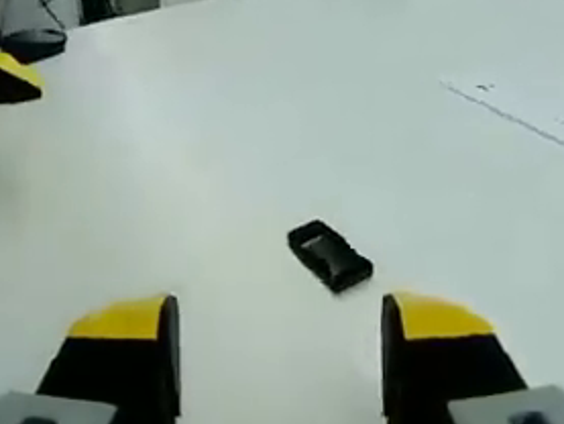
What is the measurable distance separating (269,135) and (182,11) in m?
0.405

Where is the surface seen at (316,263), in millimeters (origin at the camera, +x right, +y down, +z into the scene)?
(15, 23, 192)

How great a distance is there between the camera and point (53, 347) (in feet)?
0.525

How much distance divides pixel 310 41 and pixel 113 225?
326 mm

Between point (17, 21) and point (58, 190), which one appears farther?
point (17, 21)

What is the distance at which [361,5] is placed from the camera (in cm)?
57.3

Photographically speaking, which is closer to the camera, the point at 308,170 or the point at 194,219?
the point at 194,219

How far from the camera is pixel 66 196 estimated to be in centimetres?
24.1

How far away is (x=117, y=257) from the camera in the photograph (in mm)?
204

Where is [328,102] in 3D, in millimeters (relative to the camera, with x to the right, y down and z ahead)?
(37, -86, 332)

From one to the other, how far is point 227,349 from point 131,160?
0.160 m

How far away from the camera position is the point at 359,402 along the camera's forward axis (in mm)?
146

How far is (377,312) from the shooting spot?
0.178 metres

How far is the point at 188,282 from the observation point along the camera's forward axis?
193 mm

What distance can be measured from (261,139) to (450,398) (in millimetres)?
237

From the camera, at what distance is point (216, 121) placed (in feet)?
1.025

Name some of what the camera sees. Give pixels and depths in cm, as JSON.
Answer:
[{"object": "buckle", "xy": [330, 253], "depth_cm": 19.2}]

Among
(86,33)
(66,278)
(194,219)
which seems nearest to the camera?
(66,278)
